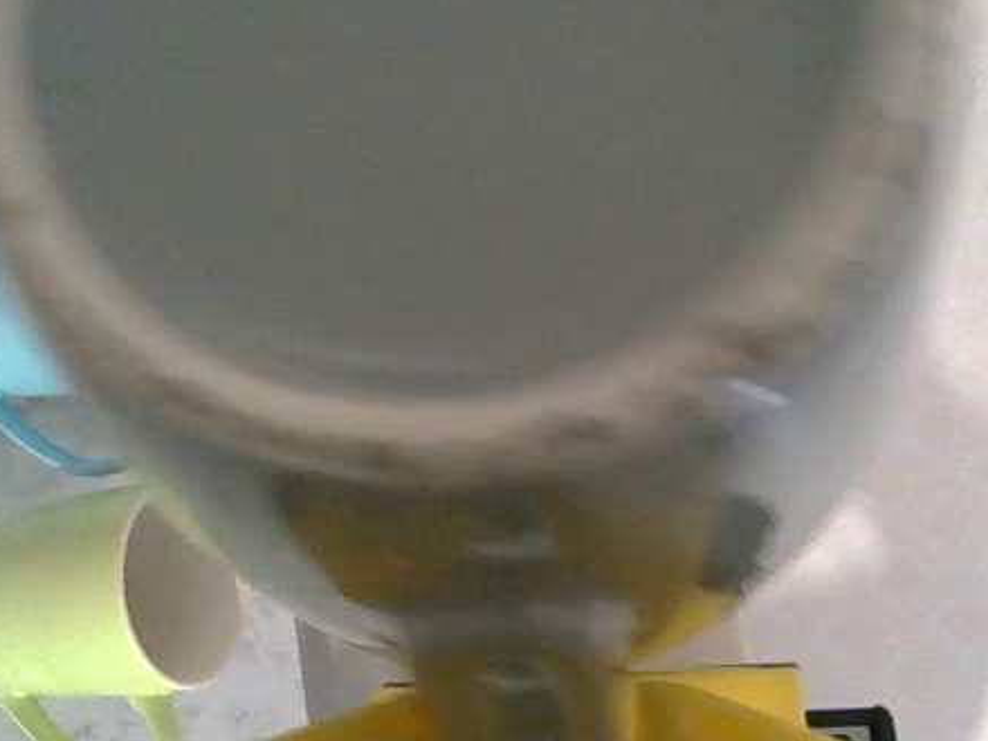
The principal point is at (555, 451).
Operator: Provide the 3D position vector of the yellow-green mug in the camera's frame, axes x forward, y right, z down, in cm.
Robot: [31.4, -17.6, 5.8]
